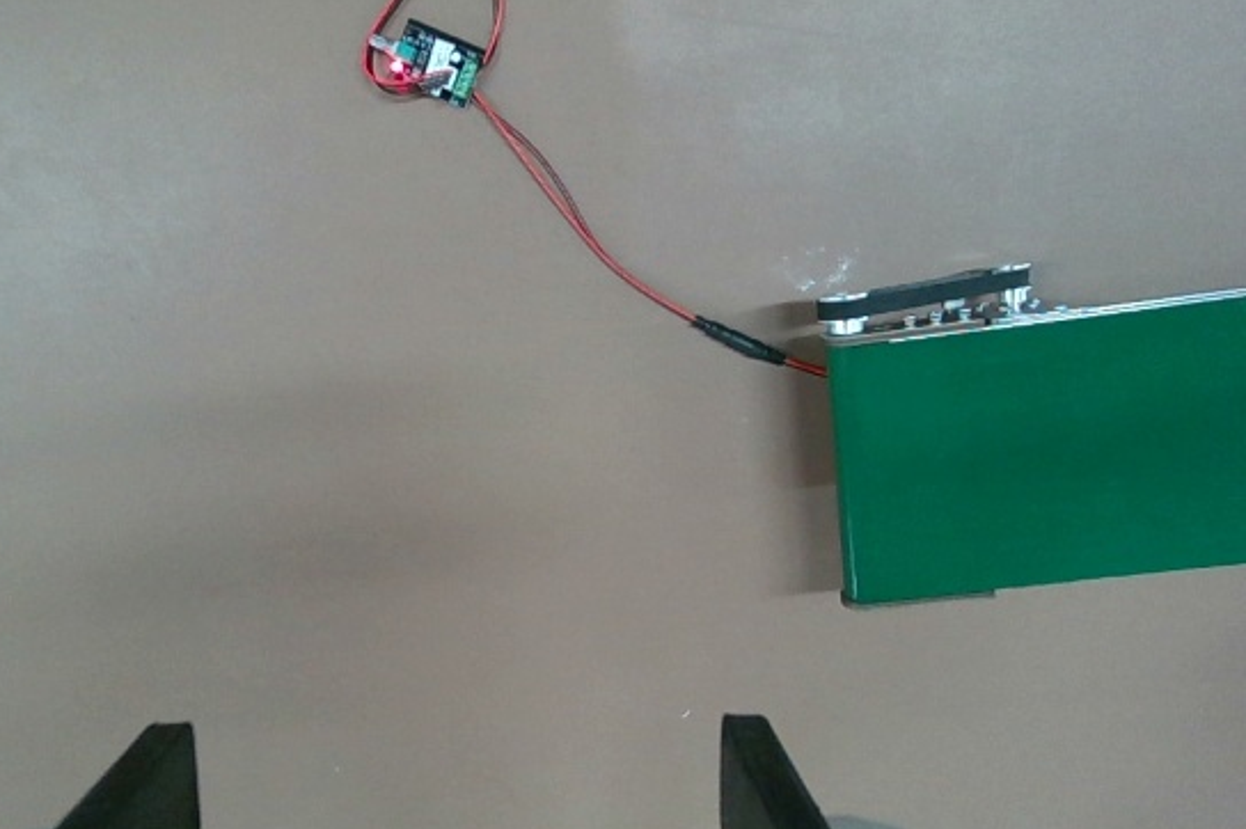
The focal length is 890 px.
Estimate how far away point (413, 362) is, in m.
0.563
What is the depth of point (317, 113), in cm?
53.5
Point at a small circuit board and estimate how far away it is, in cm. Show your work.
Position in the image: (429, 51)
Endpoints: (394, 45), (474, 80)
Size in the image = sqrt((474 - 394)^2 + (80 - 45)^2) = 87 px
True size: about 5.1 cm
Distance from the camera = focal length * true size / size in the image = 890 * 5.1 / 87 = 52.2 cm
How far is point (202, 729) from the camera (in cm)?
62.9
